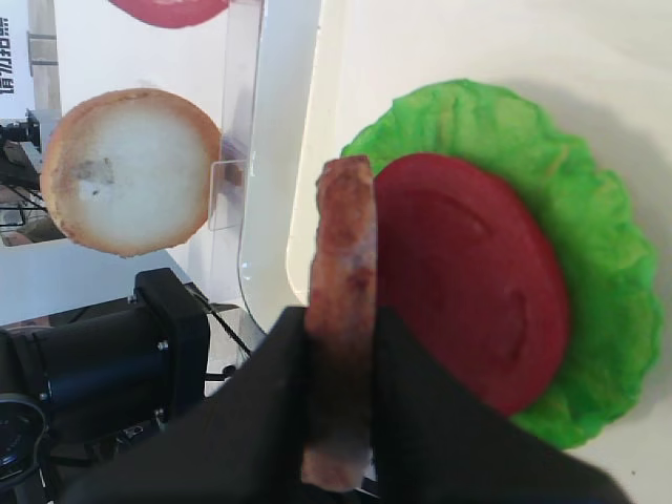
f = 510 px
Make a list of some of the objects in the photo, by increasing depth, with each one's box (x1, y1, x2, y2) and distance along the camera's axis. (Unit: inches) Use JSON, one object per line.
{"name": "green lettuce leaf", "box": [342, 80, 663, 448], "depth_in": 5.0}
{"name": "red tomato slice", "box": [375, 154, 569, 415], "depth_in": 5.9}
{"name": "white plastic tray", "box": [239, 0, 672, 504], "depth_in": 9.1}
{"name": "bread bun", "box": [41, 89, 220, 256], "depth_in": 10.6}

